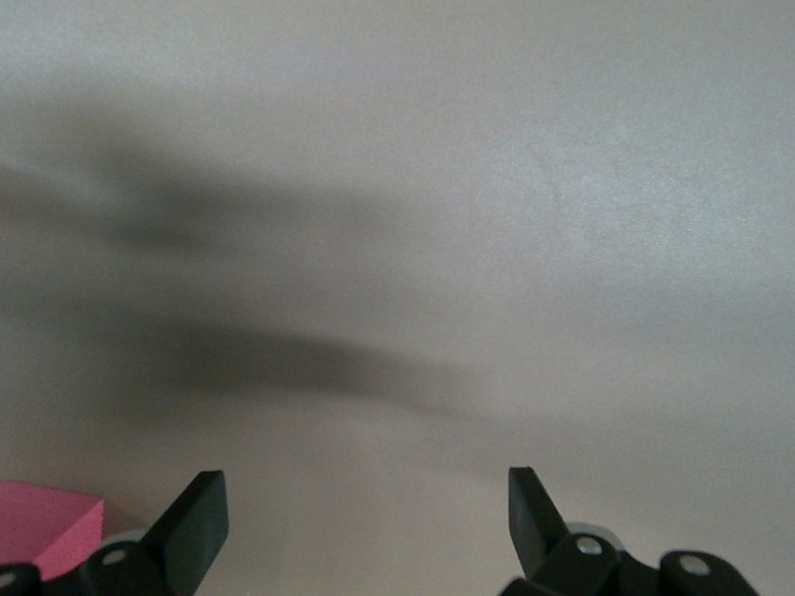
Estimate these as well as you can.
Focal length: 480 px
Q: How far to go forward till I'm level with the pink block? A rough figure will do. Use a full sentence.
A: In the pointing direction, the distance still to close between the jaws and the pink block is 8 cm.
Q: How far is the pink block displaced sideways from the gripper fingers? A rough figure will do. Use a full sentence.
A: To be in line with the pink block, the fingertips should slide 17 cm to the left.
